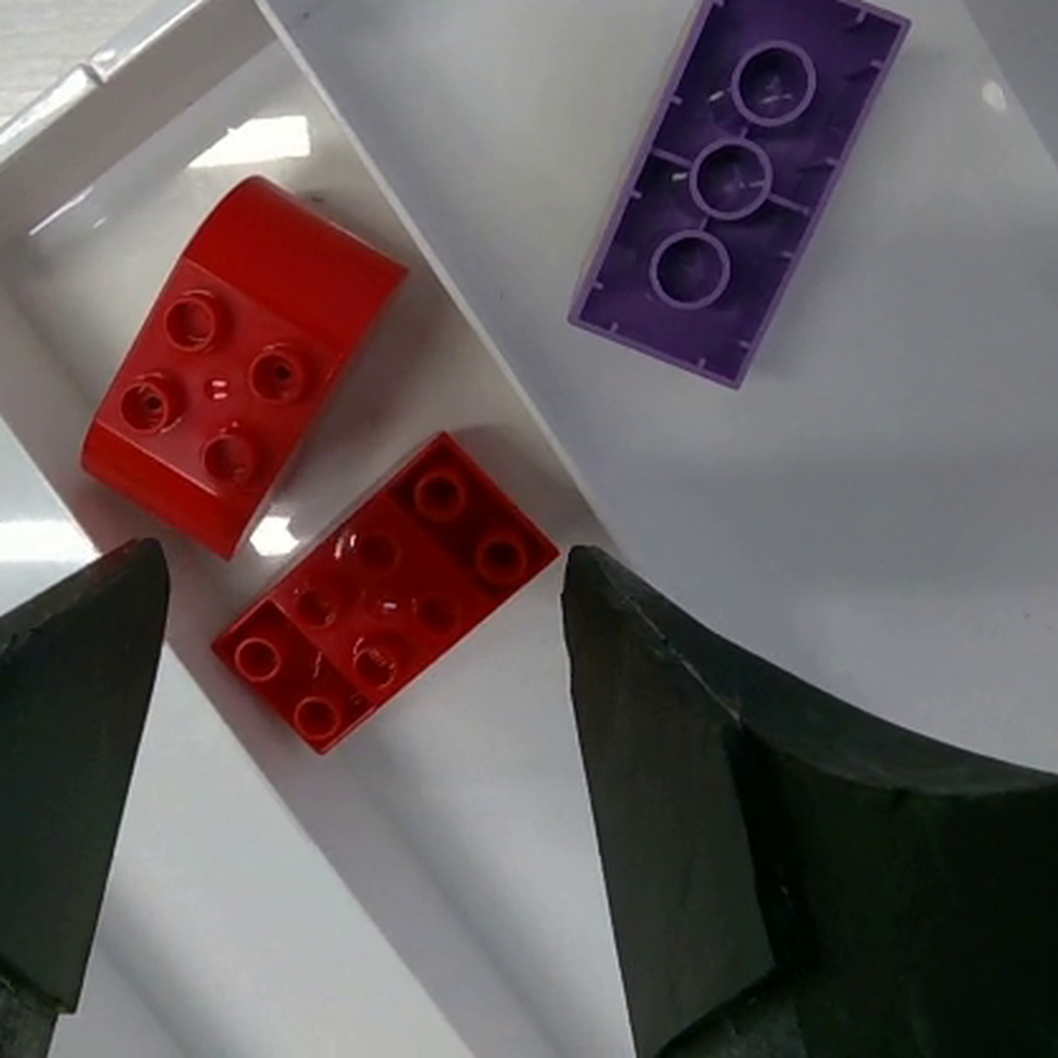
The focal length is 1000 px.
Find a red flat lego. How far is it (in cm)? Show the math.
Pixel: (382, 587)
Endpoints: (273, 706), (500, 491)
Apparent span = sqrt((500 - 273)**2 + (706 - 491)**2) = 313 px
Real span ~ 6.1 cm
Depth = focal length * real span / apparent span = 1000 * 6.1 / 313 = 19.5 cm
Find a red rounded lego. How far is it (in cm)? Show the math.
Pixel: (238, 367)
Endpoints: (146, 509), (322, 217)
Apparent span = sqrt((322 - 146)**2 + (509 - 217)**2) = 341 px
Real span ~ 5.8 cm
Depth = focal length * real span / apparent span = 1000 * 5.8 / 341 = 17.0 cm
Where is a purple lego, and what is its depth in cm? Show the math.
Pixel: (743, 165)
Endpoints: (647, 133), (822, 207)
Apparent span = sqrt((822 - 647)**2 + (207 - 133)**2) = 190 px
Real span ~ 3.1 cm
Depth = focal length * real span / apparent span = 1000 * 3.1 / 190 = 16.3 cm
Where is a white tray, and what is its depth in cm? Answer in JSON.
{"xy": [172, 29], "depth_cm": 15.3}
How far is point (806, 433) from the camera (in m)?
0.190
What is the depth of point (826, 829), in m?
0.057
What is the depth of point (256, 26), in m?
0.169
